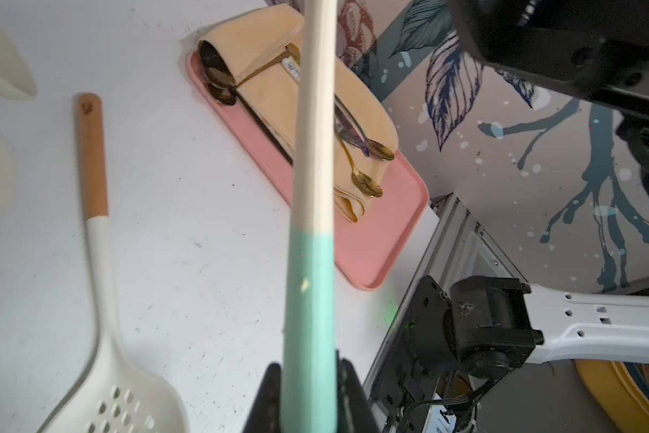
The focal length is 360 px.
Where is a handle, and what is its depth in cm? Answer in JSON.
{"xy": [88, 105], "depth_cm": 35.9}
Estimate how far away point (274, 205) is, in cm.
45.0
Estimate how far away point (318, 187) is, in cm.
8.0
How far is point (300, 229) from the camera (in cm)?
7.8
